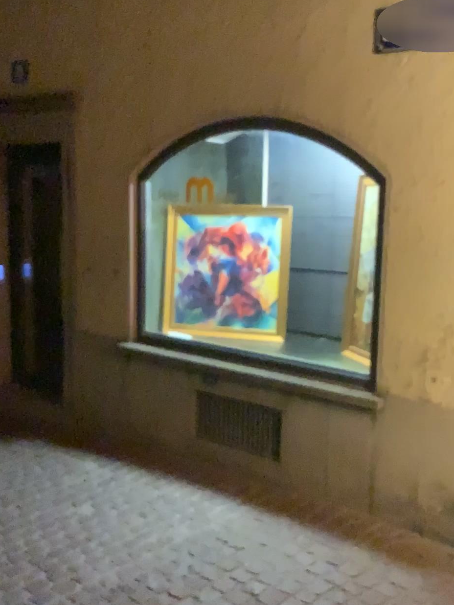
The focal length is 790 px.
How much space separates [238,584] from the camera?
3.46 metres

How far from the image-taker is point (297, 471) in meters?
4.49

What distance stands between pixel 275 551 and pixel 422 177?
6.34 feet

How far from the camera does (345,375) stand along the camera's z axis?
4235 mm

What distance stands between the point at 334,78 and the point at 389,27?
40 centimetres

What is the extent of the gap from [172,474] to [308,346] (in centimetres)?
118

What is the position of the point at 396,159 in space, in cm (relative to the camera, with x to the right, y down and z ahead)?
(84, -71, 388)

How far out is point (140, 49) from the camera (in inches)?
197

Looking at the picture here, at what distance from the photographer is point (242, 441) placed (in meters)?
4.75

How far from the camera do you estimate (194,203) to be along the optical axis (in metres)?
4.92

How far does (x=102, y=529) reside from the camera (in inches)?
160

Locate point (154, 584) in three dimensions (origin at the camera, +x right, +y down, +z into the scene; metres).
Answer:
(-0.31, 1.23, 3.49)

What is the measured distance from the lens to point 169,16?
15.9ft

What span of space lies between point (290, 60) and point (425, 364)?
70.6 inches

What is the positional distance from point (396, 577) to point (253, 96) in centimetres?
265

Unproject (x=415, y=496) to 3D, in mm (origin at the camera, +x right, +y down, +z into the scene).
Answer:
(956, 987, 3982)

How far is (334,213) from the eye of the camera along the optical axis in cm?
427
